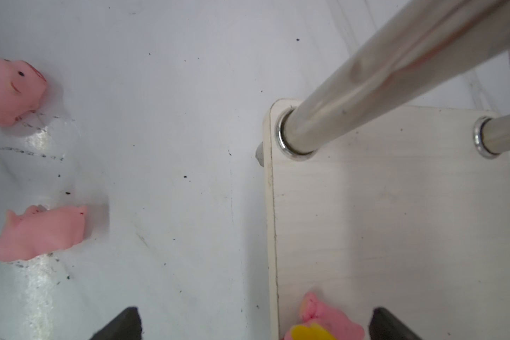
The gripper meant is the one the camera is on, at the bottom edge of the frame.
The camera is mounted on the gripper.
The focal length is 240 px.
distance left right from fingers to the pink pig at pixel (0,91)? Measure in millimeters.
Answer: 156 mm to the left
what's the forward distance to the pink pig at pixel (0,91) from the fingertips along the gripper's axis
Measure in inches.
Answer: about 3.8 in
